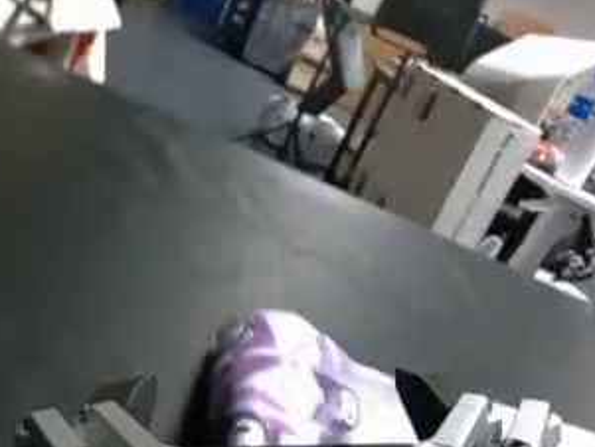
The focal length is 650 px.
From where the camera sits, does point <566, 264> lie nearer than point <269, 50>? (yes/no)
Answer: Yes
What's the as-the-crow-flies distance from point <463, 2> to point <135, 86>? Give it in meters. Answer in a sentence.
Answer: My estimate is 2.26 metres.
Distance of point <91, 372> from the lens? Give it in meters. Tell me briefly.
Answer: 0.25 metres, roughly.
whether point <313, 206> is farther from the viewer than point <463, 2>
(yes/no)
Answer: No
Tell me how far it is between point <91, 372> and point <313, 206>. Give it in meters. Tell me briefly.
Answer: Straight line: 0.32 metres.
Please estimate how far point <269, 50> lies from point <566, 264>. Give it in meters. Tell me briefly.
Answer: Roughly 4.46 metres in a straight line.
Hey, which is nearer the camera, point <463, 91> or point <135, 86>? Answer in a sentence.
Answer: That's point <463, 91>.
